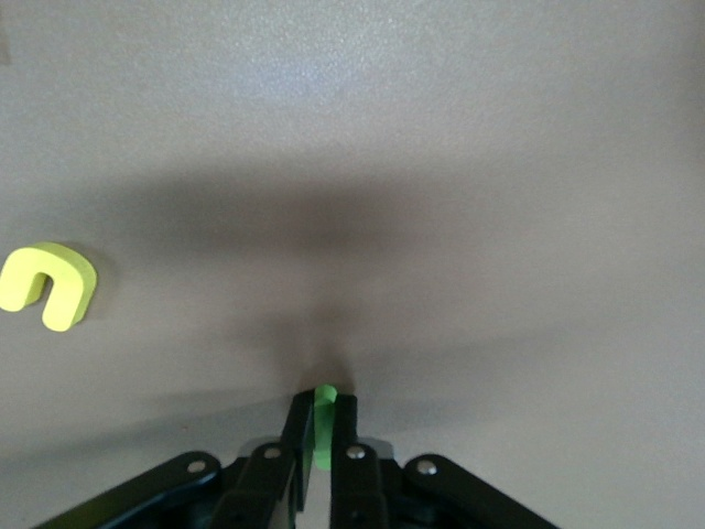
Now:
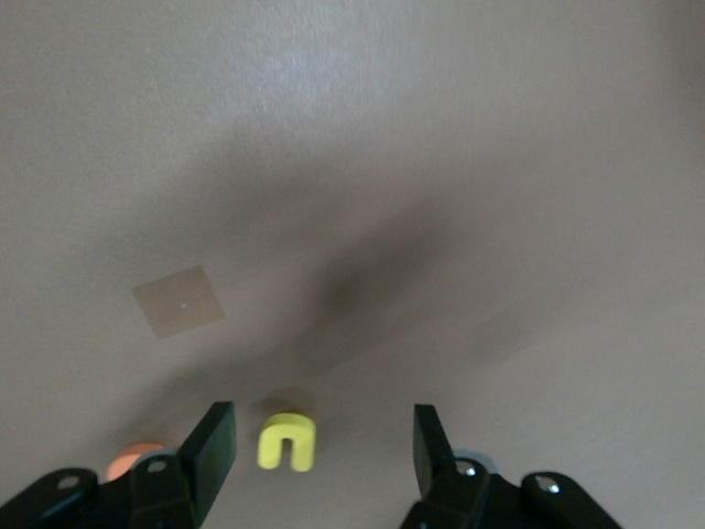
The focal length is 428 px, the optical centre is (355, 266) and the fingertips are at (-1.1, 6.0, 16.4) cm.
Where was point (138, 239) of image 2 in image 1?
out of view
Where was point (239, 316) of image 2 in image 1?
[34, 75]
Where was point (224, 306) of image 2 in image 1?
[12, 50]
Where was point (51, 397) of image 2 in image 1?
out of view
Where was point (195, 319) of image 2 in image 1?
out of view
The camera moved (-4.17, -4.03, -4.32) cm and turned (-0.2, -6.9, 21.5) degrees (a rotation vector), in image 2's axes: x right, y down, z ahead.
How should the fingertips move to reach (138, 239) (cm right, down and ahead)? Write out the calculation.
In image 1: out of view, so can't triangulate
Estimated depth ≈ 16.2 cm
Right of the camera = (x - centre x) × depth / focal length = (138 - 355) × 16.2 / 428 = -8.2 cm
Down from the camera = (y - centre y) × depth / focal length = (239 - 266) × 16.2 / 428 = -1.0 cm
From the fingertips = (right, down, depth) - fingertips = (-8.2, -1.0, 16.2) - (-1.1, 6.0, 16.4) = (-7.1, -7.0, -0.2) cm
Between the fingers? no
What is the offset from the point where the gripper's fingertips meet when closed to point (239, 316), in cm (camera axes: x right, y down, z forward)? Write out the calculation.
In image 1: (34, 75)
Lens distortion: small
Without the rotation = (34, 75) rotated by (0.2, 6.9, -21.5) degrees = (65, 200)
Parallax in x = 65 - 239 = -174 px
Pixels from centre = 65 - 355 = -290 px
Depth = (focal length × move right - pixels from centre × move ahead) / parallax = (428 × (-4.17) - (-290) × (-4.32)) / (-174) = (-1784.76 - 1252.8) / (-174) = -3037.56 / (-174) = 17.5 cm
Right of the camera = (x - centre x) × depth / focal length = (239 - 355) × 17.5 / 428 = -4.7 cm
Down from the camera = (y - centre y) × depth / focal length = (316 - 266) × 17.5 / 428 = 2.0 cm
From the fingertips = (right, down, depth) - fingertips = (-4.7, 2.0, 17.5) - (-1.1, 6.0, 16.4) = (-3.6, -4.0, 1.1) cm
Between the fingers? no
